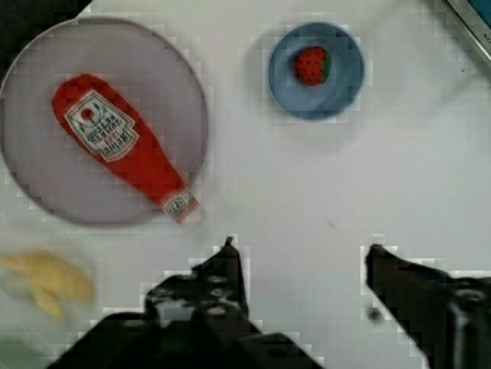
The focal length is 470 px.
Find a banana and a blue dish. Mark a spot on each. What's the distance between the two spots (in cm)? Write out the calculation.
Banana: pixel (45, 279), depth ≈ 54.6 cm
Blue dish: pixel (316, 103), depth ≈ 54.4 cm
Difference in the image plane ≈ 37.1 cm
Depth difference = 54.6 − 54.4 = 0.2 cm
Straight-line distance = √(difference in the image plane² + depth difference²) = √(37.1² + 0.2²) = 37.1 cm
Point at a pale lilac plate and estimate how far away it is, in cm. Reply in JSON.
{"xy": [43, 191], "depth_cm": 54.5}
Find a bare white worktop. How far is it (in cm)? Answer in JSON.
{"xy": [356, 177], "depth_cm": 56.7}
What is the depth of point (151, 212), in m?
0.552
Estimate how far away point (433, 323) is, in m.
0.133
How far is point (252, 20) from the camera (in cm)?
56.1
